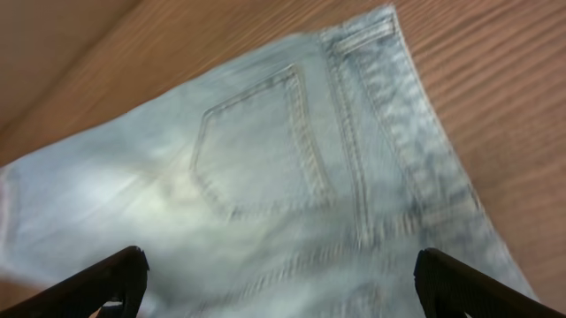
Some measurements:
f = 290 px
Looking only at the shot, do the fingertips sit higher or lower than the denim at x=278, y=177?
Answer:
The fingertips are lower in the shot.
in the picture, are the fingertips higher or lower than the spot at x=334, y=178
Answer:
In the picture, the fingertips appear lower than the spot at x=334, y=178.
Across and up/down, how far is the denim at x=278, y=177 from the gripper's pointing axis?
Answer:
The sideways and vertical offset from the gripper's axis to the denim at x=278, y=177 is 0.3 cm left and 6.1 cm down.
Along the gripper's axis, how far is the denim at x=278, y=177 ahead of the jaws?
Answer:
For the fingertips to be even with the denim at x=278, y=177, the arm must advance 17.3 cm.
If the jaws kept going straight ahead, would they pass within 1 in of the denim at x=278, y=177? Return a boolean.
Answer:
false
